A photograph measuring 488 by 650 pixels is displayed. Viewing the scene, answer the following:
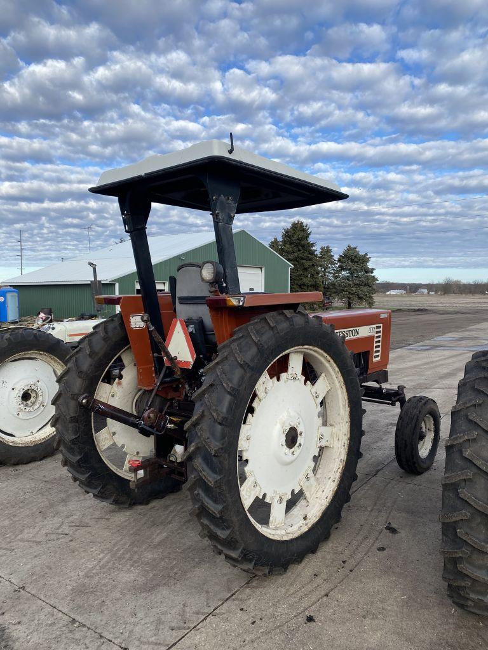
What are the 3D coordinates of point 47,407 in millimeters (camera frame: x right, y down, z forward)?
(-2035, 861, 4727)

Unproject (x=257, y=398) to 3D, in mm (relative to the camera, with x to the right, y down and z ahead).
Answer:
(73, 412, 2555)

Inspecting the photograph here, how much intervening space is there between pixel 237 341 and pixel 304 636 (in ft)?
4.72

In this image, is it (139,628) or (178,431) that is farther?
(178,431)

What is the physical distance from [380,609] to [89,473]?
76.9 inches

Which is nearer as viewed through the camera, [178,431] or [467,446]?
[467,446]

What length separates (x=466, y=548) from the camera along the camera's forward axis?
84.0 inches

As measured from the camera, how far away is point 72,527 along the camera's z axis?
322 centimetres

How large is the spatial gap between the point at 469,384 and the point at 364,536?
1313 millimetres

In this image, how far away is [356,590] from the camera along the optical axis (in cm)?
248

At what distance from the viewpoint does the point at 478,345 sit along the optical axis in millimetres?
14336

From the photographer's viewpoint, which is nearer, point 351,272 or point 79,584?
point 79,584

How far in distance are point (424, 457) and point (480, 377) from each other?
2041 millimetres

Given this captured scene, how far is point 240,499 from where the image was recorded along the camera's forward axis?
90.5 inches

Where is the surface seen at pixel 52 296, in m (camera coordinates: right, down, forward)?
(-11.21, -1.69, 26.64)

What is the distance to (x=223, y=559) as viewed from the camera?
279 cm

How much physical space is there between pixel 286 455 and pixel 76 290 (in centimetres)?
2463

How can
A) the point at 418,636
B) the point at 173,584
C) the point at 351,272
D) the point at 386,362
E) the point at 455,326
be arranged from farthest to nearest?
the point at 351,272
the point at 455,326
the point at 386,362
the point at 173,584
the point at 418,636

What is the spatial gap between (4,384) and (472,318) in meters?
28.7

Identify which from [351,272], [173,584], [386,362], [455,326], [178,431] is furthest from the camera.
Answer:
[351,272]

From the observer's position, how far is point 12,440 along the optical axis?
14.5ft

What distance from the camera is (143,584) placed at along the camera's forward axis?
101 inches

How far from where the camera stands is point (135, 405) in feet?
11.4
